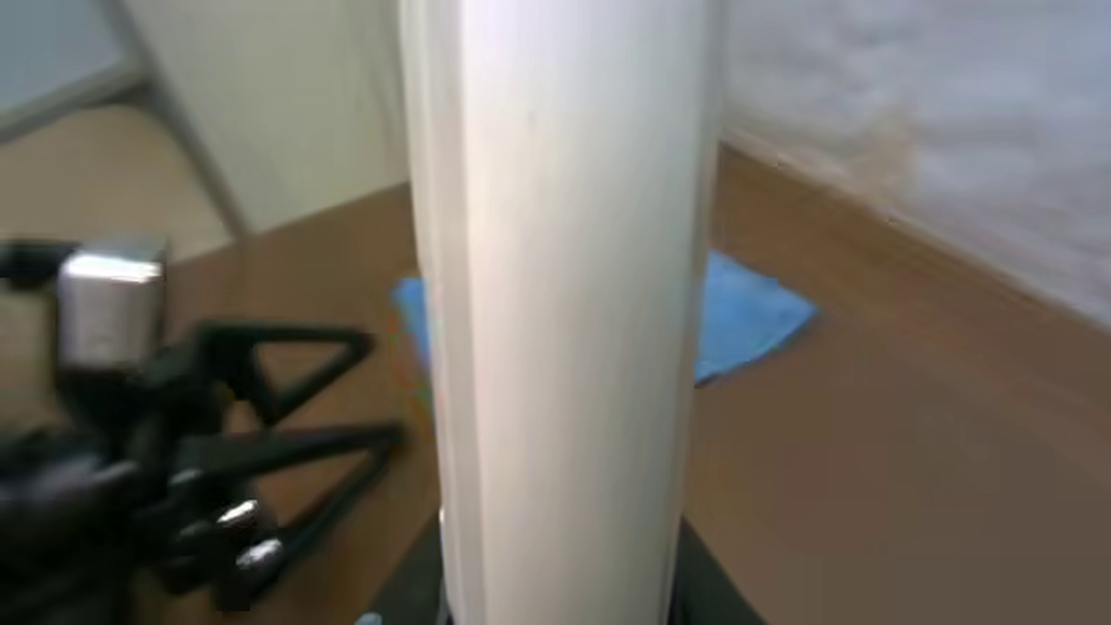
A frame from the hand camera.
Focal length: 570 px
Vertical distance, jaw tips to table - 273mm.
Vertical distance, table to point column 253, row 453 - 207mm.
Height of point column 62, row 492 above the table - 201mm.
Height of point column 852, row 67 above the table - 128mm.
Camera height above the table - 363mm.
